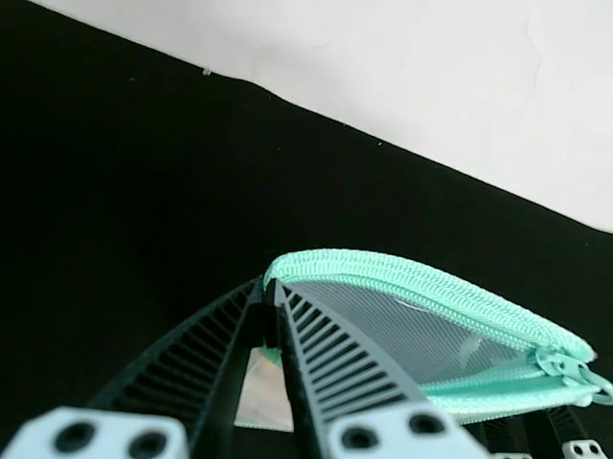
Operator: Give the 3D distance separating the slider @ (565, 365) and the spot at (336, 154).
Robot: approx 5.6 inches
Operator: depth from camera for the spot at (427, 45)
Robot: Somewhere near 9.7 inches.
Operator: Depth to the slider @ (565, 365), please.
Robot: 6.2 inches, roughly.
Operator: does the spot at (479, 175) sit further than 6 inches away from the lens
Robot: yes
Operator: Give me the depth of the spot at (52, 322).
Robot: The spot at (52, 322) sits about 8.3 inches away.
